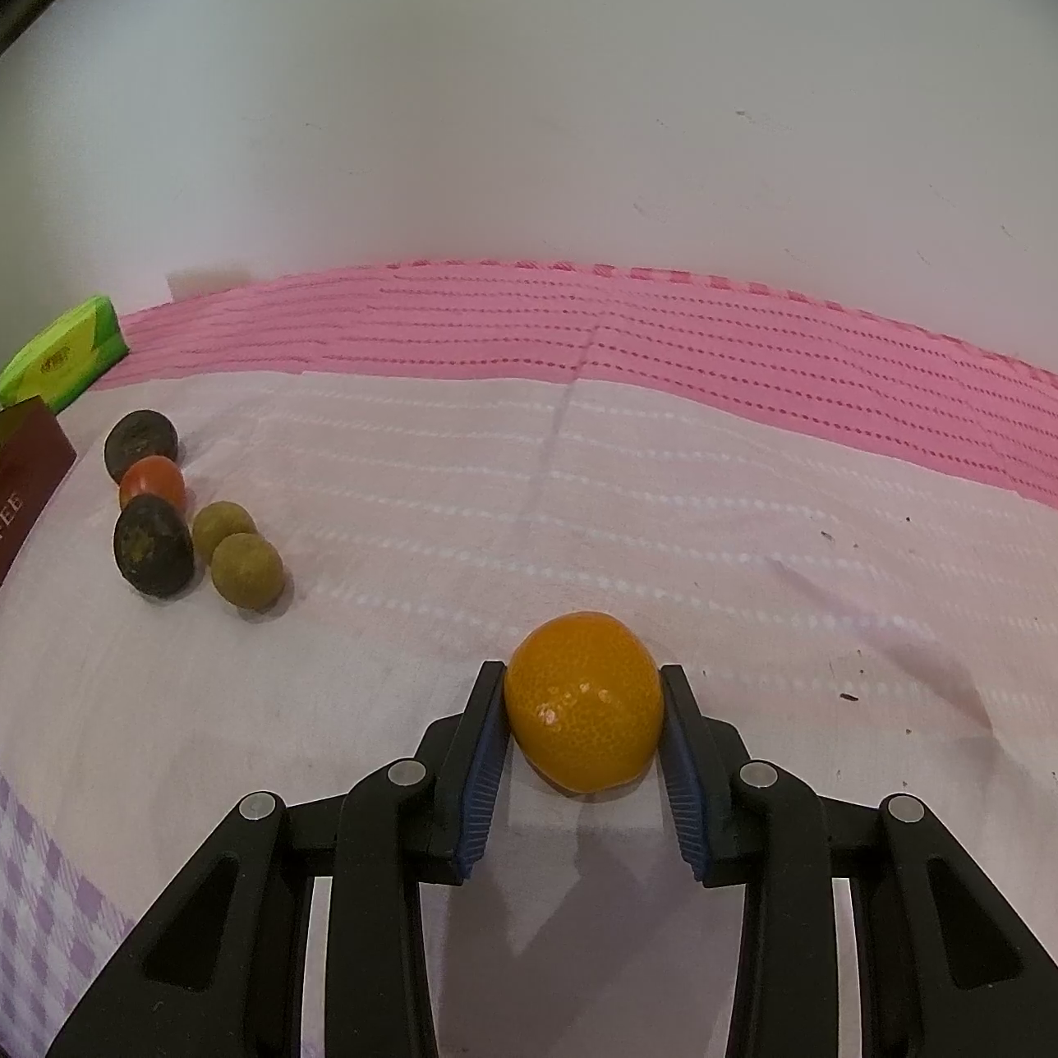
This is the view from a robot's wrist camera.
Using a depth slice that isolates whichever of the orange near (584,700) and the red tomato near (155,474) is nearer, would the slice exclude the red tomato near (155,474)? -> Yes
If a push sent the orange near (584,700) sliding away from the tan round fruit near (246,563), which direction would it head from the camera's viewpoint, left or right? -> Right
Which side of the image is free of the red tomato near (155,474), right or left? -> Right
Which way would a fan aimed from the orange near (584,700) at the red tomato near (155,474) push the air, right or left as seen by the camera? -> Left
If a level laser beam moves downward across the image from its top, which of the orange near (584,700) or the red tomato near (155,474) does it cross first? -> The red tomato
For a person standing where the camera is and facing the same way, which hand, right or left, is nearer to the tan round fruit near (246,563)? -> Left
